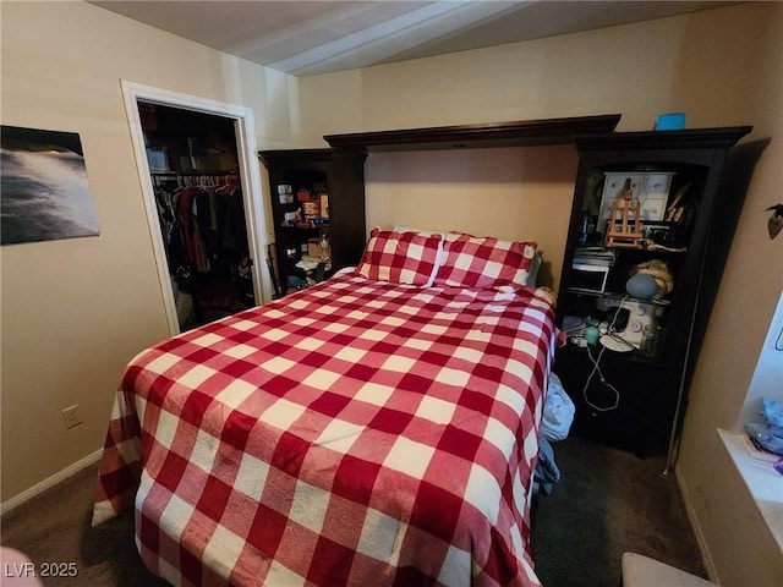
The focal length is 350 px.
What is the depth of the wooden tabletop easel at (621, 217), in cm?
180.6
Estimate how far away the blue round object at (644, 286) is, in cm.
176.6
